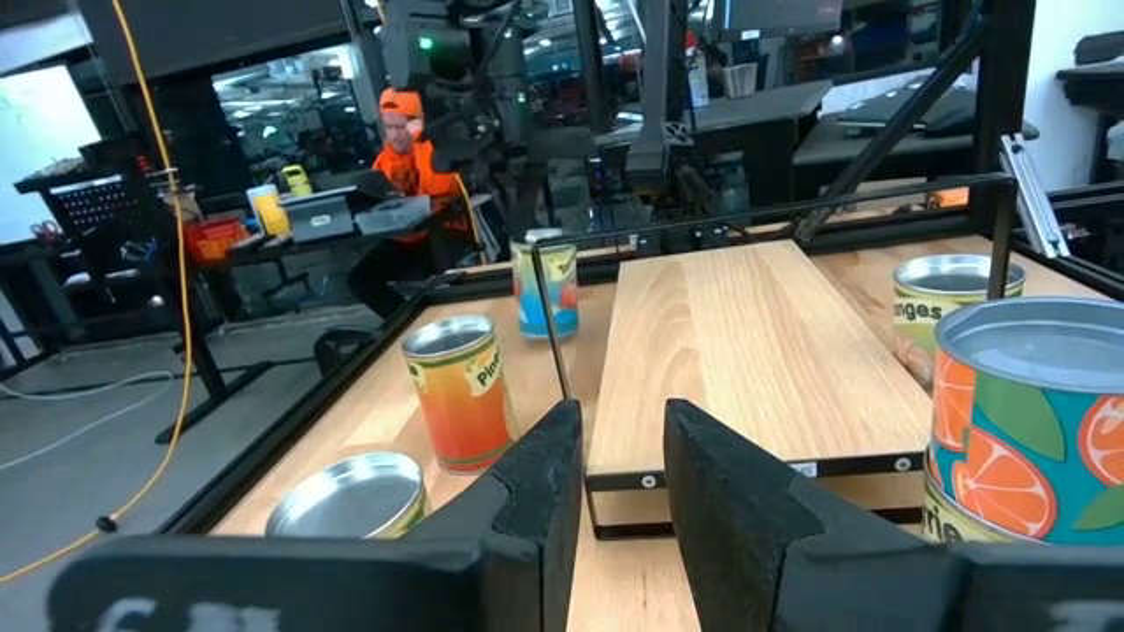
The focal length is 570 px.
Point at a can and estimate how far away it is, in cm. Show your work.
Pixel: (450, 350)
Opposite edges: (422, 405), (505, 384)
Span in the image = sqrt((505 - 422)^2 + (405 - 384)^2) = 86 px
True span: about 6.0 cm
Depth = focal length * true span / span in the image = 570 * 6.0 / 86 = 39.8 cm
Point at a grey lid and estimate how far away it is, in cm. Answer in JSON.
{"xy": [1044, 343], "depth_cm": 17.8}
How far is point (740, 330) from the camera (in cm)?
45.0
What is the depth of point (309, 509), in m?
0.253
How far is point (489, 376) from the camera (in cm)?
40.2
